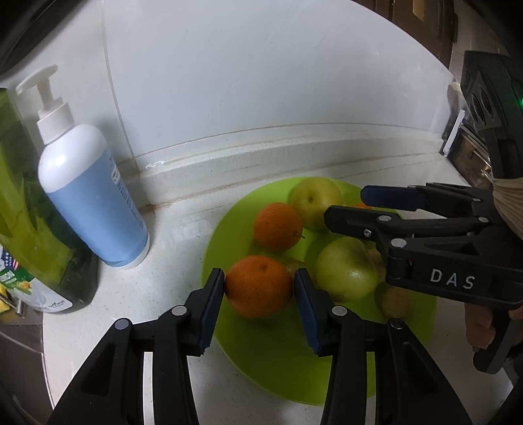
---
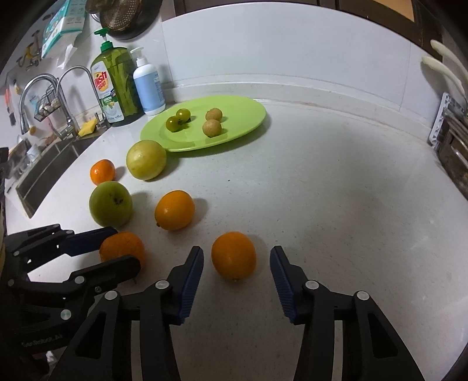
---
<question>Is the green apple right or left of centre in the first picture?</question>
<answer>Right</answer>
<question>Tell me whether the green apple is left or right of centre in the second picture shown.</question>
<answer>Left</answer>
